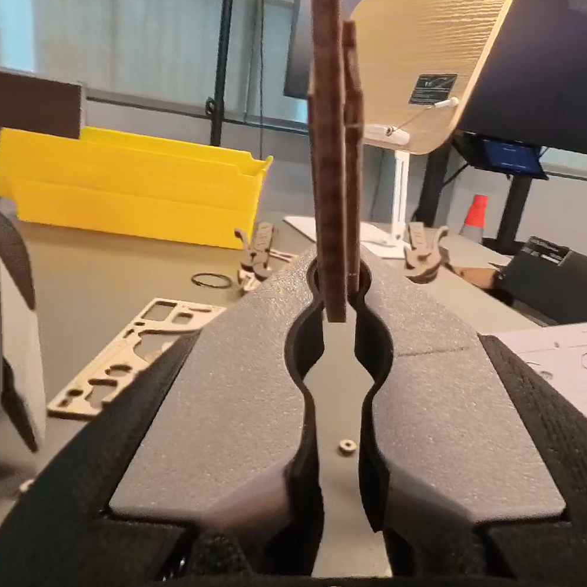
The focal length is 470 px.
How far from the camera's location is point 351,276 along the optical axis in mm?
106

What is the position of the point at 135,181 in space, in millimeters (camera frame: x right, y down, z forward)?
(-176, -127, 557)

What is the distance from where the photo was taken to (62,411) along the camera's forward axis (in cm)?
25.5

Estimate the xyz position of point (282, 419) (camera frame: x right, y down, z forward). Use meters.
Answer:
(-0.002, 0.021, 0.079)

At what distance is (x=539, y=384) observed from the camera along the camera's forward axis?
0.081 meters

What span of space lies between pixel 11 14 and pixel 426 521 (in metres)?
3.255

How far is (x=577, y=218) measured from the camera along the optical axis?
12.049 ft

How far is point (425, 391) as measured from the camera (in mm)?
81

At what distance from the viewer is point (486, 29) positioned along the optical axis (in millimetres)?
530

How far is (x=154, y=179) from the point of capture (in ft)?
1.822

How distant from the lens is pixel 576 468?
66 millimetres

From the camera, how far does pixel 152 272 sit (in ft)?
1.576

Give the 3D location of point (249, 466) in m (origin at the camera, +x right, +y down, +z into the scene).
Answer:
(-0.006, 0.026, 0.072)
